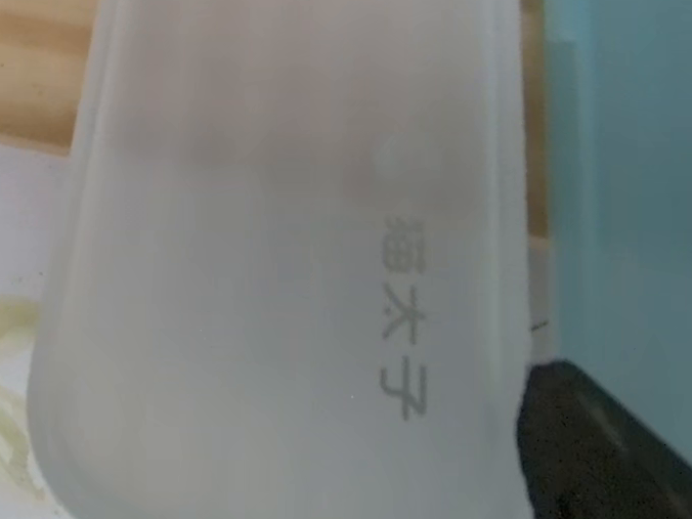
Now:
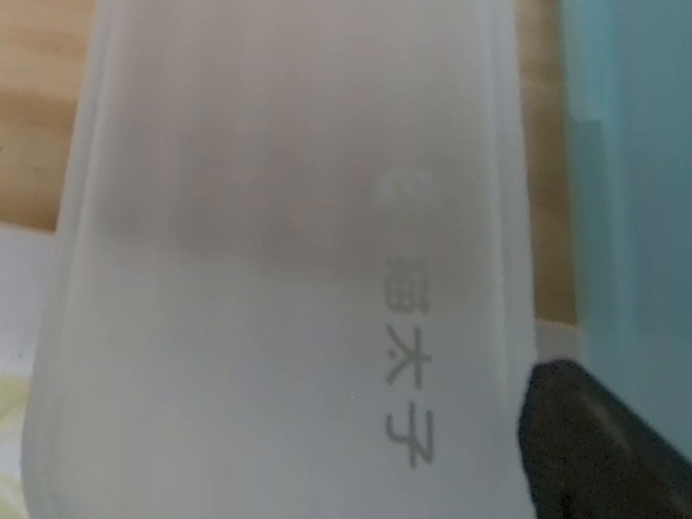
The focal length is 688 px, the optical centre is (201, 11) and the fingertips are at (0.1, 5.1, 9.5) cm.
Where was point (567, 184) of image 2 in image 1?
[543, 107]
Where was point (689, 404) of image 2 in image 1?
[649, 318]
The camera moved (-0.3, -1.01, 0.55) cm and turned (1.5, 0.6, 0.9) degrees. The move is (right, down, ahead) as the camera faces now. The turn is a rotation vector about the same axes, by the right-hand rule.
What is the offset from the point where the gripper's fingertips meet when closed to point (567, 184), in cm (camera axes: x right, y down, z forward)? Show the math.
Same point in image 1: (543, 107)
Lens distortion: small
With the camera's turn undone = (543, 107) rotated by (-1.5, -0.6, -0.9) degrees = (537, 120)
Parallax in y = 120 - 184 = -64 px
Pixels from centre = 120 - 11 = 109 px
Depth = (focal length * move down - pixels from centre * move ahead) / parallax = (688 * (-1.01) - 109 * 0.55) / (-64) = (-694.88 - 59.95) / (-64) = -754.83 / (-64) = 11.8 cm
Right of the camera: about 6.3 cm
Down from the camera: about 2.8 cm
Offset = (right, down, depth) - fingertips = (6.3, 2.8, 11.8) - (0.1, 5.1, 9.5) = (6.2, -2.3, 2.3) cm
Between the fingers? no
